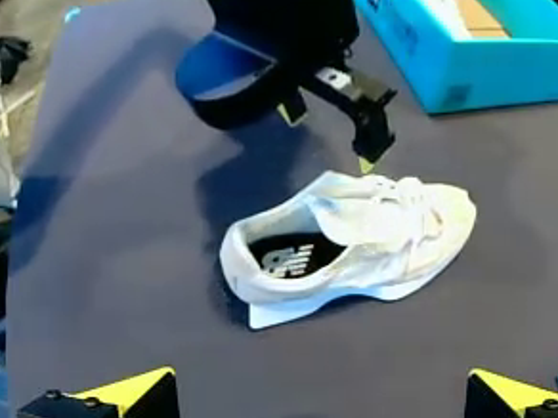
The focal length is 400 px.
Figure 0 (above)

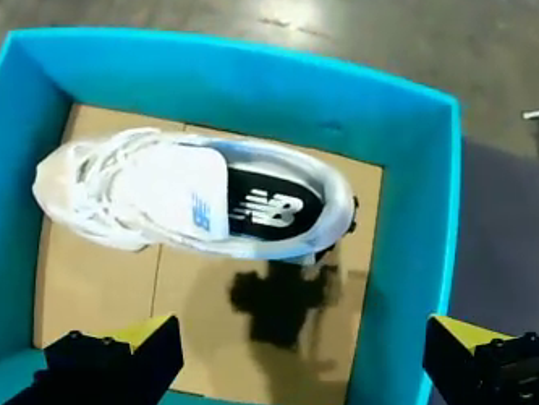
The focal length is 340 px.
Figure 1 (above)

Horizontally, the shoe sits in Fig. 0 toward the right.
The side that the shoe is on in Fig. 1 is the left.
